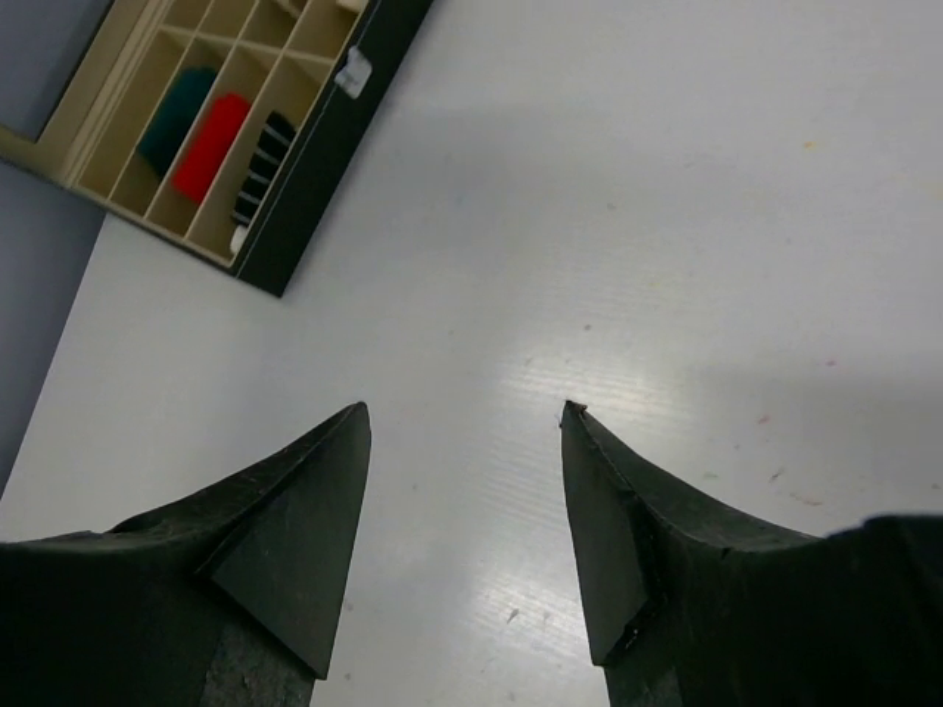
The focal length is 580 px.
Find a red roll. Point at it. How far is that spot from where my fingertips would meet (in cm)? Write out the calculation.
Where the fingertips would meet: pixel (462, 422), depth ~ 14.9 cm
Red roll: pixel (201, 162), depth ~ 44.2 cm
Ahead = object depth - fingertip depth = 44.2 - 14.9 = 29.3 cm
Right of the fingertips ~ -21.2 cm
Down from the fingertips ~ -16.3 cm
Straight-line distance = sqrt(ahead**2 + right**2 + down**2) = sqrt(29.3**2 + (-21.2)**2 + (-16.3)**2) = 39.7 cm
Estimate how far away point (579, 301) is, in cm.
34.0
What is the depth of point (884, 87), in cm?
30.0
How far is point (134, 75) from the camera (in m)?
0.512
